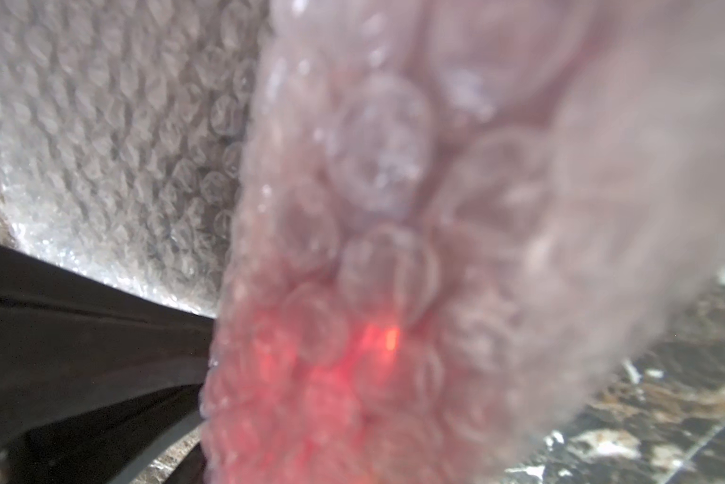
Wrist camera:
Q: In the left-right direction, how far is the bubble wrap sheet at (117,79) from the fingers in cm? Just the number. Positive means left.
A: +6
Q: How far should the end effector advance along its axis to be level with the bubble wrap sheet at (117,79) in cm? Just the number.
A: 5
Q: What's the vertical misalignment between the gripper heading and the bubble wrap sheet at (117,79), seen in the wrist cam in cm? Just the number. Use signs: + is down.
A: -9
